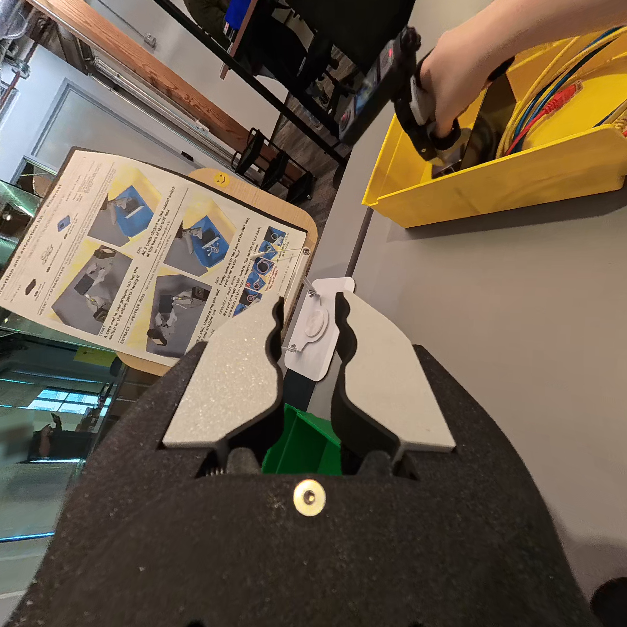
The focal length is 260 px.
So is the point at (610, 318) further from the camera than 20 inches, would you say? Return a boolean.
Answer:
False
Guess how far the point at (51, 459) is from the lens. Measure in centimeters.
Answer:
Depth: 358.1 centimeters.
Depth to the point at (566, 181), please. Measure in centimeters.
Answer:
Somewhere near 27.2 centimeters.
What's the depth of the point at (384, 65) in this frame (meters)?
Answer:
I'd say 0.291 meters.
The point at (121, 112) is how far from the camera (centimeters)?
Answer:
316.5 centimeters, roughly.
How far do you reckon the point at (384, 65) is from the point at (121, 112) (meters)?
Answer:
Approximately 4.305 meters.
